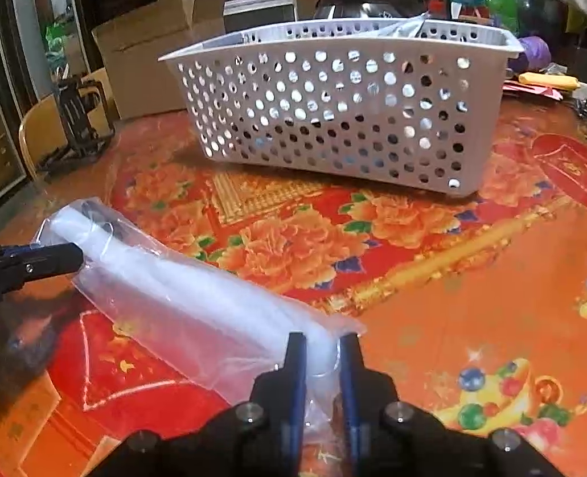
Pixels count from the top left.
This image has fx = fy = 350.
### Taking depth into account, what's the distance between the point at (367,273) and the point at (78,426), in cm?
Estimated: 19.6 cm.

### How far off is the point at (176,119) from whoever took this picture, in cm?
It's about 52.3 cm away.

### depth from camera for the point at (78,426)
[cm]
14.8 cm or so.

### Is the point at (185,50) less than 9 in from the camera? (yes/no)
no

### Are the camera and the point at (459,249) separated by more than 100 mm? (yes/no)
yes

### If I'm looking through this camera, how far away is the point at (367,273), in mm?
I'd estimate 208 mm.

